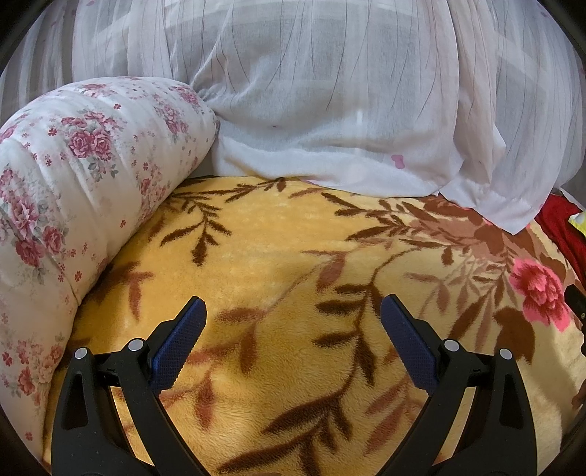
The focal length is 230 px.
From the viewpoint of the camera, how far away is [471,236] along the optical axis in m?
0.316

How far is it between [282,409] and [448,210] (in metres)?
0.438

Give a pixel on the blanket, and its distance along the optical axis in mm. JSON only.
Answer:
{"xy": [278, 249], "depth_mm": 282}

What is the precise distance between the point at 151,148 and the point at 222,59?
25.8cm

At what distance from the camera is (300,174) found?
17.07 inches

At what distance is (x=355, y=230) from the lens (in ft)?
1.054

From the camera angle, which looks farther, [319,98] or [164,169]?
[319,98]

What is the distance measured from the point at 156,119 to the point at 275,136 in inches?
9.82

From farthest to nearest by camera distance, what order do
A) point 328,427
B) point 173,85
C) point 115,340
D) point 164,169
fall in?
point 173,85 > point 164,169 > point 115,340 > point 328,427

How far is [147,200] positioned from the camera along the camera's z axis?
256 mm

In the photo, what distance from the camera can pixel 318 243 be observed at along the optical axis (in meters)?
0.295

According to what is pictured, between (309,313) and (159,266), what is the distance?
0.181 meters

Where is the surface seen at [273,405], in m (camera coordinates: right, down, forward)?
(-0.016, 0.124, 0.132)

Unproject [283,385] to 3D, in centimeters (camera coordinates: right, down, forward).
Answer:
(-0.9, 11.3, 14.7)

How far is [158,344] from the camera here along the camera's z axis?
0.210ft

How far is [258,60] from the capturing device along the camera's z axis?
13.11 inches

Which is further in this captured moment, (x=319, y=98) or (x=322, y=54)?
(x=319, y=98)

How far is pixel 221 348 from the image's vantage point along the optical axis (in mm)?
168
